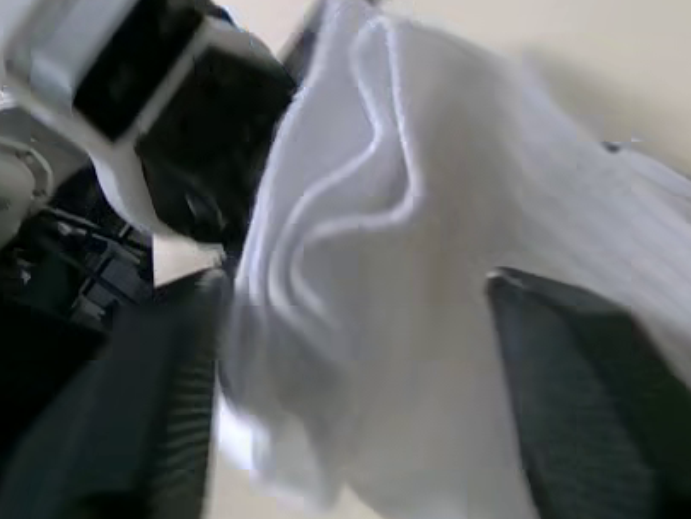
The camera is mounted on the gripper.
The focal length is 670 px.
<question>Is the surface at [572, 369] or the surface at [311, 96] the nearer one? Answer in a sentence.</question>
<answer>It's the surface at [572, 369].</answer>
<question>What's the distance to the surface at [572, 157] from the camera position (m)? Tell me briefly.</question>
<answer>Roughly 0.131 m.</answer>
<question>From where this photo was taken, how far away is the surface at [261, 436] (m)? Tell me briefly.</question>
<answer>Approximately 0.097 m.</answer>
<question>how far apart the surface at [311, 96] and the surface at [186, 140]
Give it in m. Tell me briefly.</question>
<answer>Looks like 0.058 m.</answer>
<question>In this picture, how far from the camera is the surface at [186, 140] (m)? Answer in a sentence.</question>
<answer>I'd estimate 0.157 m.</answer>
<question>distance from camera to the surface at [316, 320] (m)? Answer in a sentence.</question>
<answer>I'd say 0.095 m.</answer>
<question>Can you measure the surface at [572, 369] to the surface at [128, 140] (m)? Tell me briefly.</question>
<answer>Just about 0.112 m.</answer>
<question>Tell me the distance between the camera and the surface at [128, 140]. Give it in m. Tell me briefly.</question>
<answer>0.149 m from the camera.</answer>
